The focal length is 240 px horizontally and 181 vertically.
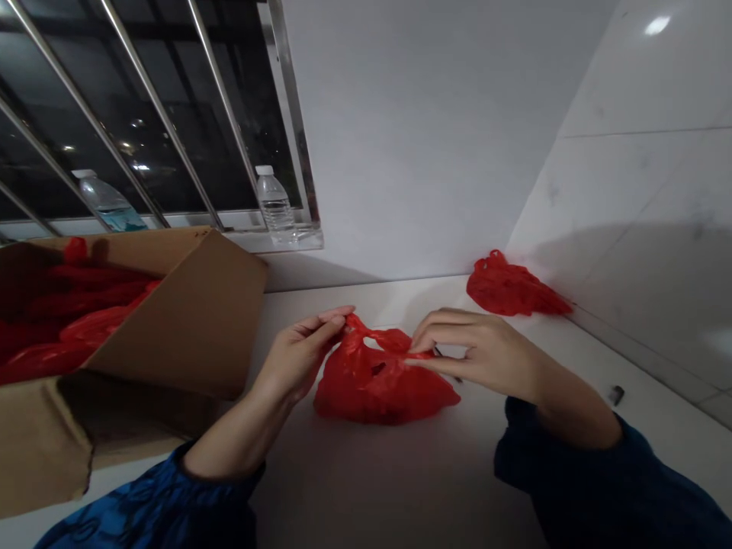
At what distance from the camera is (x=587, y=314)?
1.697 feet

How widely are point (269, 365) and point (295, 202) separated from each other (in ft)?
2.174

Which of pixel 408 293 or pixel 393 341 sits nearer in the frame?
pixel 393 341

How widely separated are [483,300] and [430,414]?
37.3 centimetres

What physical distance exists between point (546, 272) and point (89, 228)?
1.263m

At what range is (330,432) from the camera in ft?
1.123

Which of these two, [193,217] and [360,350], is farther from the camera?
[193,217]

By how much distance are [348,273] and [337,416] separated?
1.331 feet

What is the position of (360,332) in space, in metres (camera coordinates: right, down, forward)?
(-0.006, 0.084, 0.263)

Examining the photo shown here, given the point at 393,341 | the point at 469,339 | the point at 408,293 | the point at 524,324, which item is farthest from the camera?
the point at 408,293

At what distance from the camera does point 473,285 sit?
661mm

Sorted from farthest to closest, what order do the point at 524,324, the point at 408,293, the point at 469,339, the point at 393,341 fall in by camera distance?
1. the point at 408,293
2. the point at 524,324
3. the point at 393,341
4. the point at 469,339

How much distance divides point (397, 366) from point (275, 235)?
0.523 metres

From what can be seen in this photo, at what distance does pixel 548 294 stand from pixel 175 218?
3.434 ft

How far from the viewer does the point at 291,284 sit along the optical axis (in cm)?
64.6

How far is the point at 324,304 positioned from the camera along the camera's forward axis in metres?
0.659

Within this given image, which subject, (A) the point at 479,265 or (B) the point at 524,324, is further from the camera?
(A) the point at 479,265

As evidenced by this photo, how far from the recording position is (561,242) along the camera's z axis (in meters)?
0.540

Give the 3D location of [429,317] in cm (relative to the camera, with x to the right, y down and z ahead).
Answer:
(6.0, 5.4, 22.6)

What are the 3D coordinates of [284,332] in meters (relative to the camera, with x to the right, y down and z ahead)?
(-0.092, 0.086, 0.272)

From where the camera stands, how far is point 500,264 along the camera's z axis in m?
0.693

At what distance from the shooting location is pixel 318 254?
0.606m

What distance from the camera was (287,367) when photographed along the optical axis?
0.236 meters
